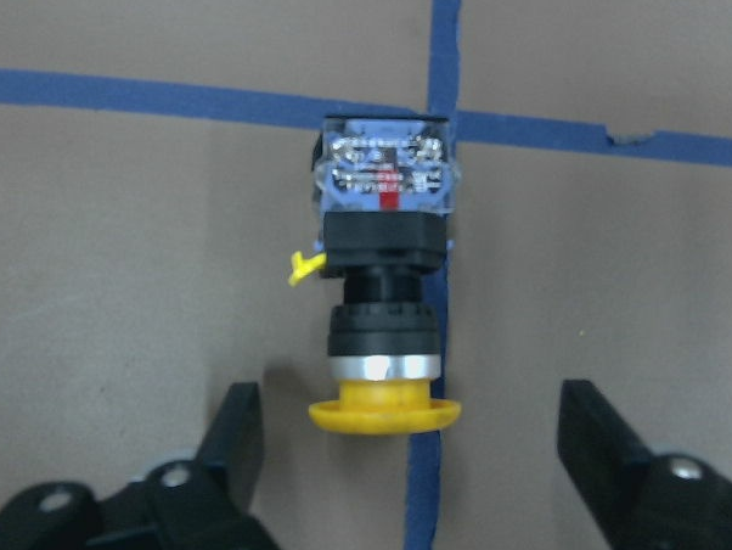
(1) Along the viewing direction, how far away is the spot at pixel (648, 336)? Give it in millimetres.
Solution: 177 millimetres.
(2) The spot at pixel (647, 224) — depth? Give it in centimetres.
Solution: The depth is 18.0 centimetres.
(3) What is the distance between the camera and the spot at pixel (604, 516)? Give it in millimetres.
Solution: Maybe 122 millimetres.
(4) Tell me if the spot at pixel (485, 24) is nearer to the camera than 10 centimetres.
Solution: no
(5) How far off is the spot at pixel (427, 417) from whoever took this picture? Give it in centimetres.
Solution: Depth: 13.5 centimetres.
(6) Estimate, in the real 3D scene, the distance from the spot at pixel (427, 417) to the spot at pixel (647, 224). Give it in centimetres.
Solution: Approximately 10.0 centimetres.
